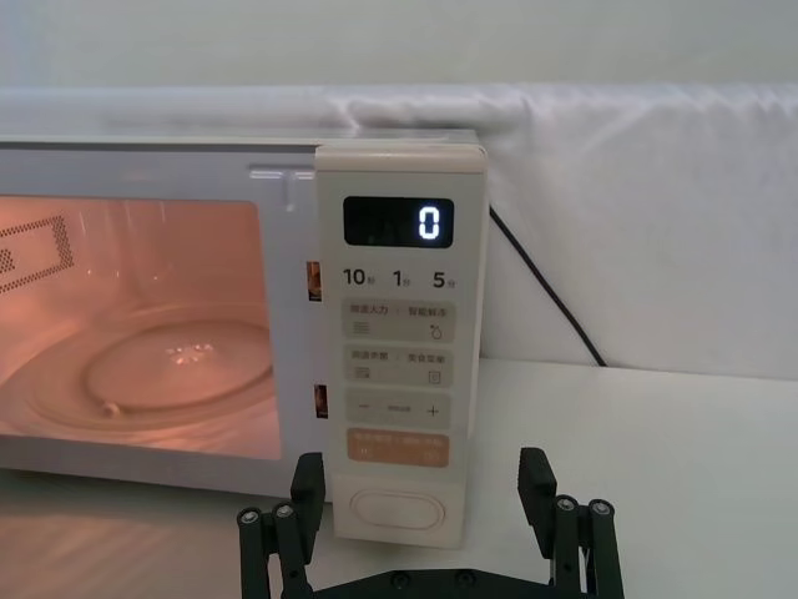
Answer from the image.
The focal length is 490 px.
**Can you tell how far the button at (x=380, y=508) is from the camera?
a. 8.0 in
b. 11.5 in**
b.

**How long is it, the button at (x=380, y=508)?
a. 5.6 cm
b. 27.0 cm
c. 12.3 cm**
a.

